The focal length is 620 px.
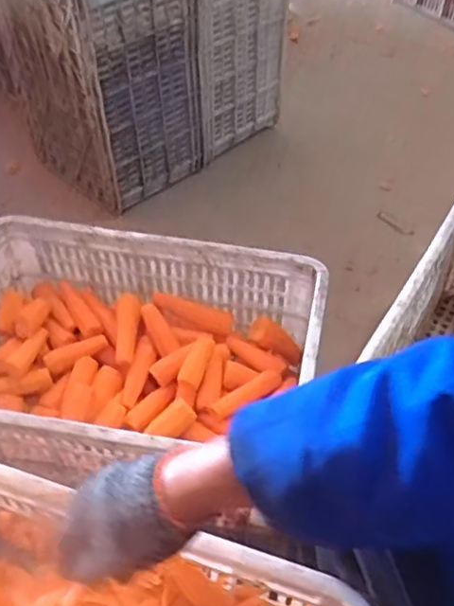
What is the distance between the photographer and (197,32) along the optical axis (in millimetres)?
1386

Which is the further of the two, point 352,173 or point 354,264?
point 352,173

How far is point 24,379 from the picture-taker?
96.7 cm

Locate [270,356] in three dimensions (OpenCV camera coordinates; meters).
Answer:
(0.068, 0.085, 0.986)

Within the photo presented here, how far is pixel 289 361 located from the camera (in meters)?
1.036

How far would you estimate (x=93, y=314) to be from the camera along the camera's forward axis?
1.001 m

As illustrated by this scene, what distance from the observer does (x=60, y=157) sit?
5.065ft

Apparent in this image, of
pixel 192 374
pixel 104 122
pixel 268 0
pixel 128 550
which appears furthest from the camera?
pixel 268 0

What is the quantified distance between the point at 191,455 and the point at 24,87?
132.2 cm

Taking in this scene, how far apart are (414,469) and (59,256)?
78.3 cm

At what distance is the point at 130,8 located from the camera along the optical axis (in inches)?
49.38

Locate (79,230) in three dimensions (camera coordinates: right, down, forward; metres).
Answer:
(-0.225, -0.110, 0.967)

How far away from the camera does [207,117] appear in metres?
1.533

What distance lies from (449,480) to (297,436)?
9.1 centimetres

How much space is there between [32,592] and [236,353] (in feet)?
1.569

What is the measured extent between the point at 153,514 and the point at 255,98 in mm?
1407

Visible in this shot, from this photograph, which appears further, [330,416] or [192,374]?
[192,374]

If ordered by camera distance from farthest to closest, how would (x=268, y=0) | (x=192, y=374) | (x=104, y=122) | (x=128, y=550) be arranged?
(x=268, y=0)
(x=104, y=122)
(x=192, y=374)
(x=128, y=550)

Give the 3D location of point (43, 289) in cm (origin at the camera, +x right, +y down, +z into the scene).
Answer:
(-31.6, -2.3, 109.1)

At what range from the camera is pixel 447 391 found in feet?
1.116

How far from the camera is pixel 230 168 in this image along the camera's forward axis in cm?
165.8

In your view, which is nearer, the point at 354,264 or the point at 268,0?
the point at 354,264

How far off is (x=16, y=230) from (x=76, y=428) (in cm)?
40.2
